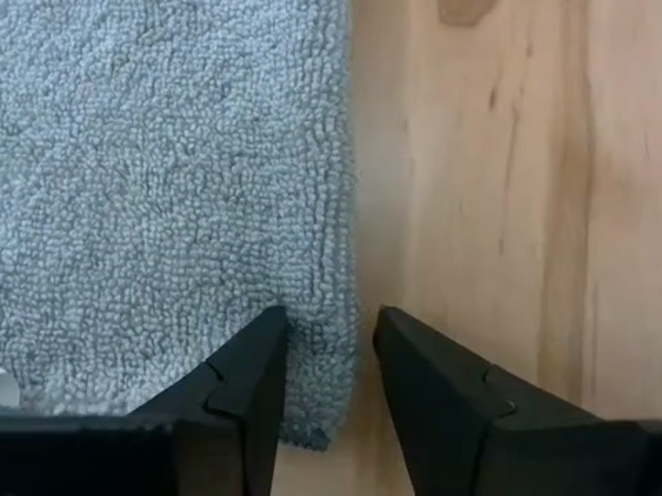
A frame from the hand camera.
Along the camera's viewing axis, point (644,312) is 10.1cm out.
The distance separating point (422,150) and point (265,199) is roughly 4.0cm.
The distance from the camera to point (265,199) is 11.0cm.
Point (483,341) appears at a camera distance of 10.2cm.
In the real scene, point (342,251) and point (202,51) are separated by 6.7cm, point to point.
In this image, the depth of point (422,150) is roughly 10.8cm.
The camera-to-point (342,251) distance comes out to 10.3cm.
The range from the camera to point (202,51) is 11.8cm.
